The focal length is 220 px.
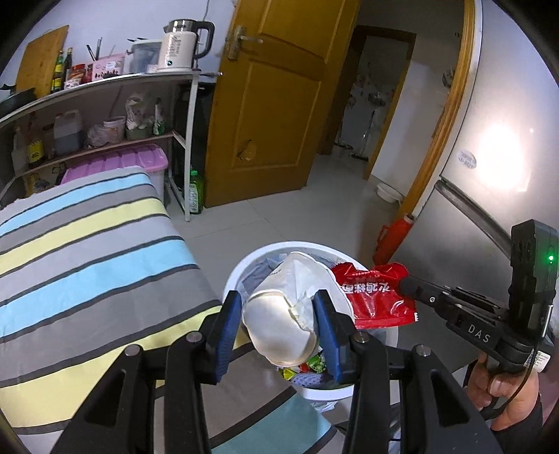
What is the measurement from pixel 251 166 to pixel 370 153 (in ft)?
9.03

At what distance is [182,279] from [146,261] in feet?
0.16

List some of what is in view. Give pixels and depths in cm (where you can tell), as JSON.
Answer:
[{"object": "crumpled white paper bag", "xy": [287, 314], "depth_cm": 10.7}, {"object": "white trash bin", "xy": [244, 265], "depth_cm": 28.7}, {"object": "kettle", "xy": [182, 45]}, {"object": "metal shelf", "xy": [104, 80]}, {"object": "grey fridge", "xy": [489, 174]}, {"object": "wrapper", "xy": [374, 297], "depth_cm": 18.1}]

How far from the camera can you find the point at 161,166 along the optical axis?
0.79 meters

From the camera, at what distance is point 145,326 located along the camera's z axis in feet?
0.48

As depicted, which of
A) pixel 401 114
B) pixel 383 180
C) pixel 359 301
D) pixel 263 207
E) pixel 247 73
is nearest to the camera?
pixel 359 301

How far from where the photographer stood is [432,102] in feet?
4.43

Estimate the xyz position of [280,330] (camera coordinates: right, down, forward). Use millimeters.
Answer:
(2, 48, 106)

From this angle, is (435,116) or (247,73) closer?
(247,73)

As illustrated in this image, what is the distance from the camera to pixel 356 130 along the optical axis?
2888mm

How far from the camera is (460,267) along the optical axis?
0.42 meters

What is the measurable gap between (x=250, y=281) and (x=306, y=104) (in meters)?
1.21

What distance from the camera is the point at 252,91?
2.811ft

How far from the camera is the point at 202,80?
0.91 m

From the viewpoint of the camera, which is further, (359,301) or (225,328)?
(359,301)

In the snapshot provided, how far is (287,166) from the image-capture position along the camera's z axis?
136.9 centimetres

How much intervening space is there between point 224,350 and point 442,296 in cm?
16.8

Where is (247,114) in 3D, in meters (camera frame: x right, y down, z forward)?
(-0.145, -0.627, 0.935)
